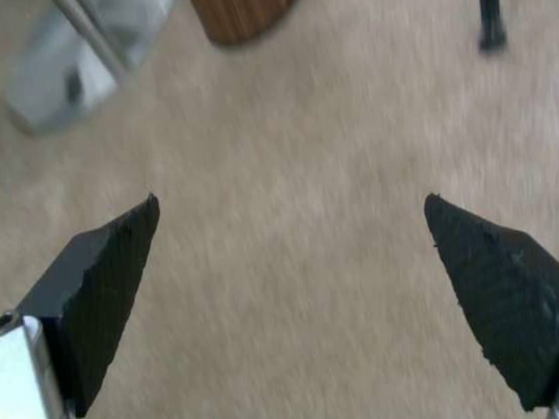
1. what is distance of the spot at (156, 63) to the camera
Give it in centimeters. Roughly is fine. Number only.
67
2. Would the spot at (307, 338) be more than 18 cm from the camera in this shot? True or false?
true
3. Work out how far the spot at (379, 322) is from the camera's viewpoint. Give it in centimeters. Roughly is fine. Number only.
37
